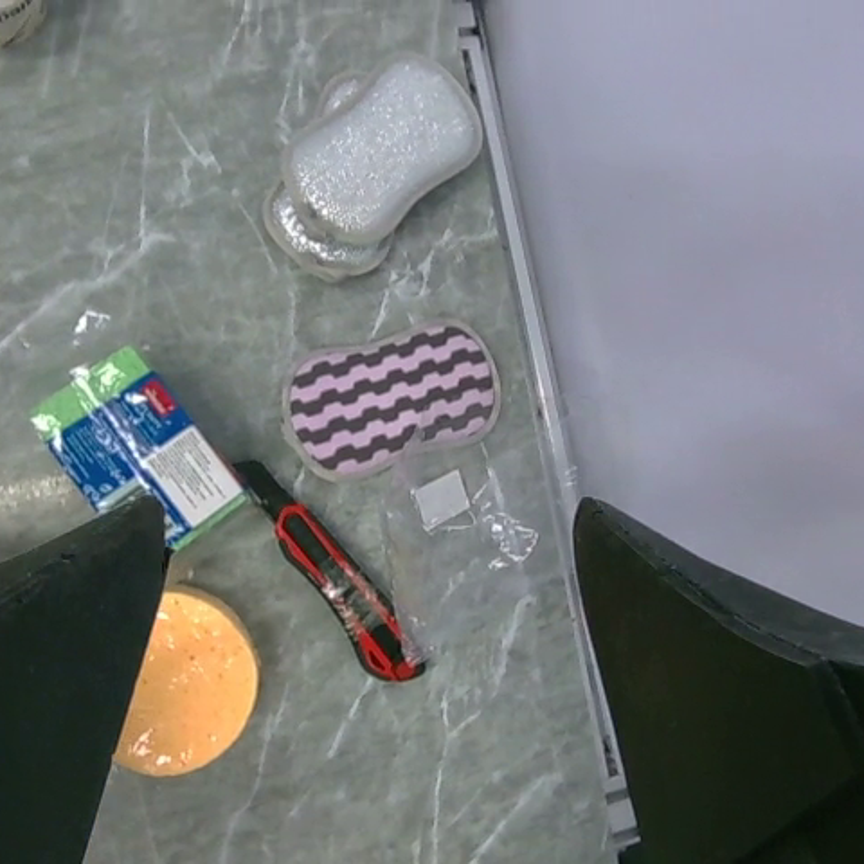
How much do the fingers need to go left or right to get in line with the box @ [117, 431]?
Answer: Close to 6.1 in to the left.
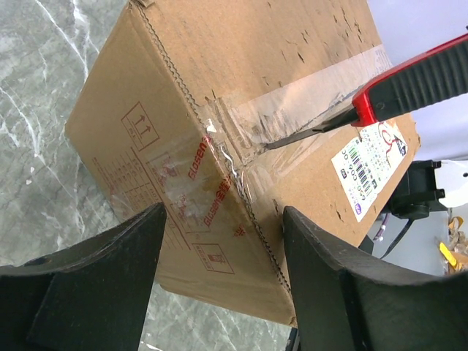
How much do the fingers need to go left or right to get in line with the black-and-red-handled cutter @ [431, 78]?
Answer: Close to 2.8 in to the right.
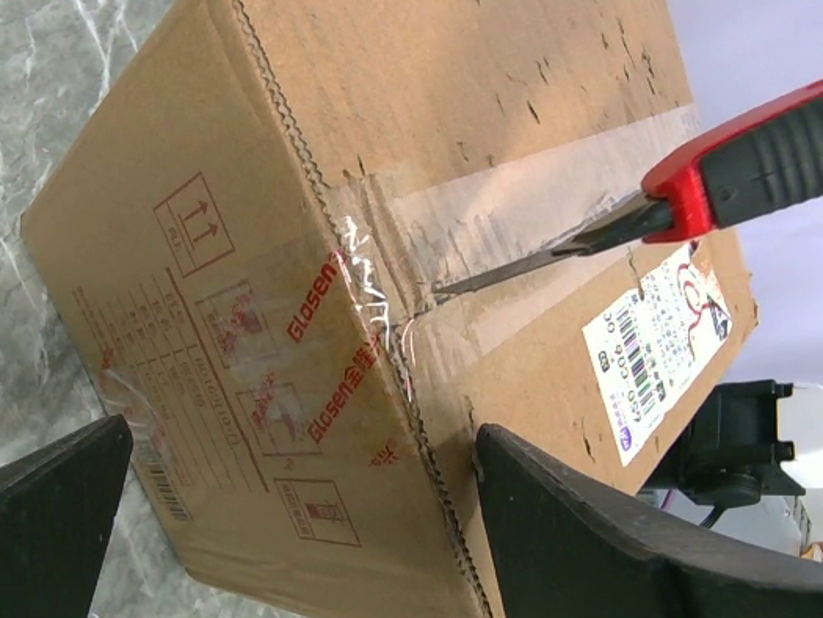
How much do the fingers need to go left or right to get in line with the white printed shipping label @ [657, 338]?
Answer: Close to 5.2 in to the right.
